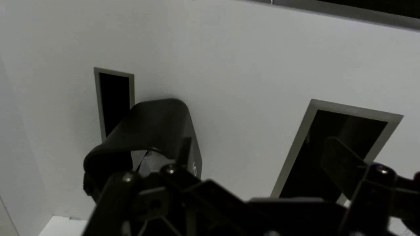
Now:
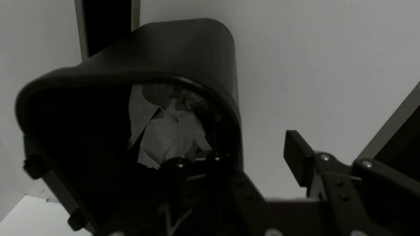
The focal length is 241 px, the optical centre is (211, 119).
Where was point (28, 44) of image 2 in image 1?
[65, 114]
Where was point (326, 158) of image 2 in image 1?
on the gripper
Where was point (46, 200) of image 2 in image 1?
[69, 218]
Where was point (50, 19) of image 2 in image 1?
[80, 100]
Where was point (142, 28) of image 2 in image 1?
[136, 107]
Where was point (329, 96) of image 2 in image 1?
[251, 134]
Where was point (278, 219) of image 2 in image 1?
on the gripper
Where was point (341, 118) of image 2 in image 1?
[263, 146]
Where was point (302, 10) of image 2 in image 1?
[224, 91]
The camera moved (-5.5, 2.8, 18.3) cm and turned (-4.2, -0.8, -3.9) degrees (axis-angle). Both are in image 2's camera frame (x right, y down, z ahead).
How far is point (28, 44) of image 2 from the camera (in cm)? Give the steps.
Same point in image 1: (65, 114)
Lens distortion: small
Without the rotation = (65, 114) rotated by (4.2, 0.8, 3.9) degrees = (70, 87)
Parallax in y = 87 - 44 = 43 px
Pixels from centre = 87 - 119 = -32 px
Depth = (focal length * move down - pixels from centre * move ahead) / parallax = (241 * 2.8 - (-32) * 18.3) / 43 = (674.8 - (-585.6)) / 43 = 1260.4 / 43 = 29.3 cm
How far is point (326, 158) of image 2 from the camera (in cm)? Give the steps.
Same point in image 1: it moves with the camera, so can't triangulate
Depth by eye ≈ 12.6 cm
